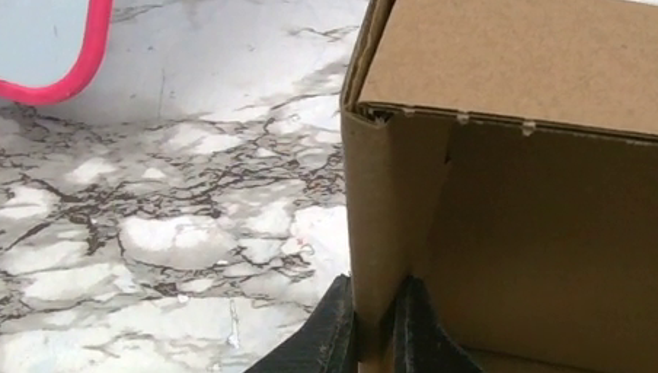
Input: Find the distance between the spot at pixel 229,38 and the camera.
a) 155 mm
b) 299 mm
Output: b)
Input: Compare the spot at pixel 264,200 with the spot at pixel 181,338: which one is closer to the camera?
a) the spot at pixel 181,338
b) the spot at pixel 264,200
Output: a)
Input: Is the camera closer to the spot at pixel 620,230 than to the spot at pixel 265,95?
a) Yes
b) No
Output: a)
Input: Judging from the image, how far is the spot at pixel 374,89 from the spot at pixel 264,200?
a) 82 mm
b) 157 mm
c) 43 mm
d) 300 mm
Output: b)
